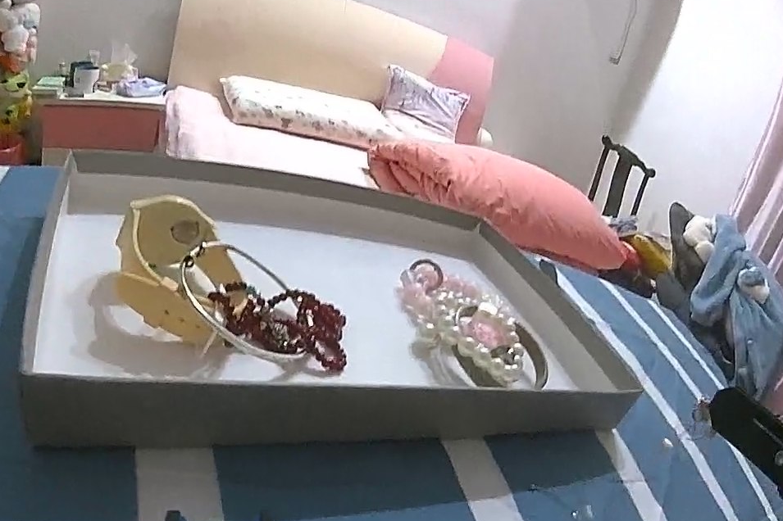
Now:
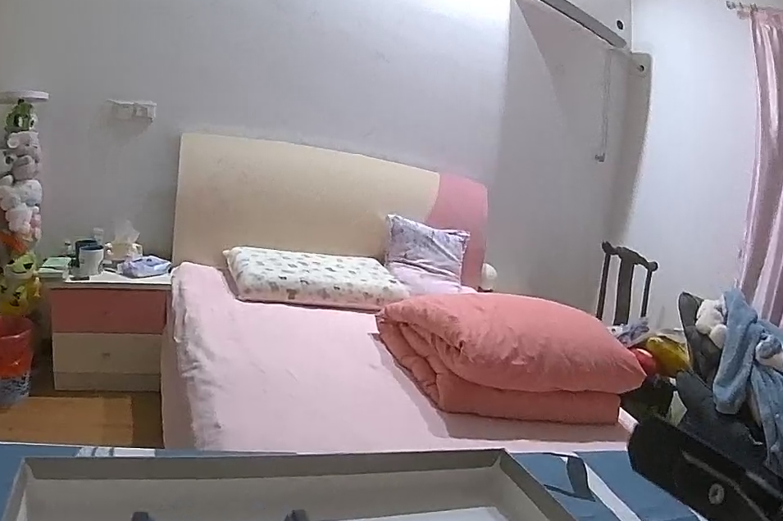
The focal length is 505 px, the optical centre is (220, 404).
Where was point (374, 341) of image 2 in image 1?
[364, 175]
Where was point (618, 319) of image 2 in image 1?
[608, 210]
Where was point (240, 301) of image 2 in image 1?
[234, 124]
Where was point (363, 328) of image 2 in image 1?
[354, 163]
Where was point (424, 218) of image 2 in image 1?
[426, 74]
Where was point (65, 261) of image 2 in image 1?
[59, 80]
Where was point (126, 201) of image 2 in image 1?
[126, 27]
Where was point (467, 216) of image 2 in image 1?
[470, 81]
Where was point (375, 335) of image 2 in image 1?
[365, 170]
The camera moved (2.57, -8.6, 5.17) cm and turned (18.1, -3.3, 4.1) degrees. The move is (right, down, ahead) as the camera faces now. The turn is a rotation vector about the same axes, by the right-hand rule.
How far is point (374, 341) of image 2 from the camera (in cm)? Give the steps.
In image 1: (364, 175)
Lens distortion: too large to triangulate
Depth ≈ 151.8 cm
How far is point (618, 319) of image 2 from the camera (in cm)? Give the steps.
In image 1: (608, 210)
Lens distortion: too large to triangulate
Depth ≈ 198.0 cm
